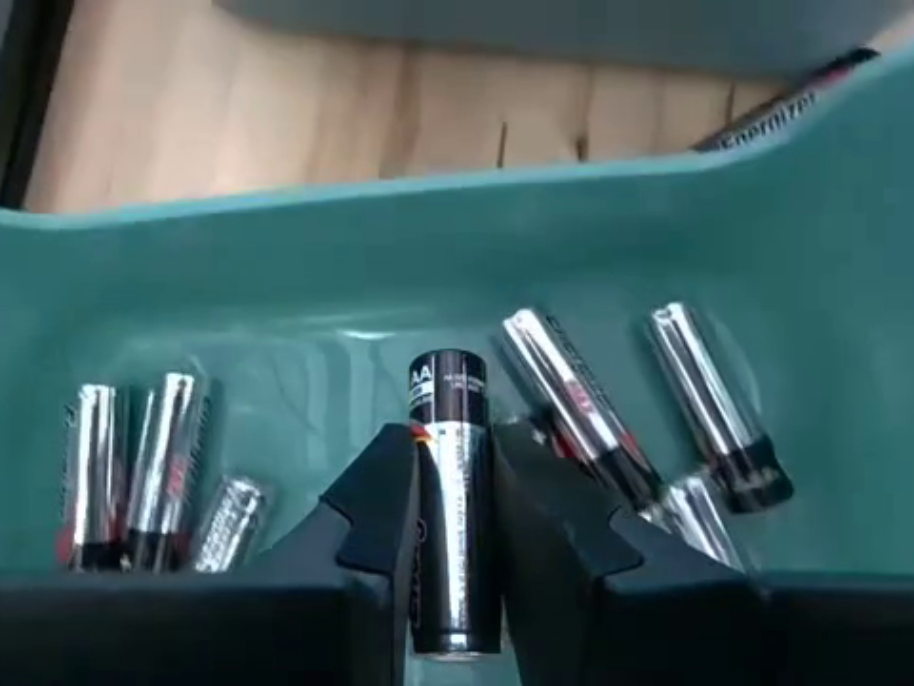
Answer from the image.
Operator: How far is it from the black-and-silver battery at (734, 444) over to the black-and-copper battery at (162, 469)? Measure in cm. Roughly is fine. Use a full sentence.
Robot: The actual distance between the black-and-silver battery at (734, 444) and the black-and-copper battery at (162, 469) is close to 13cm.
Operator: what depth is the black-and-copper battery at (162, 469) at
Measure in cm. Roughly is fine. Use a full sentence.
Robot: The black-and-copper battery at (162, 469) has a depth from the camera of 14cm.
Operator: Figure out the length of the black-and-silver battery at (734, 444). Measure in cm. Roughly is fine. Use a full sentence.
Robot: Measured end to end, the black-and-silver battery at (734, 444) is approximately 5cm.
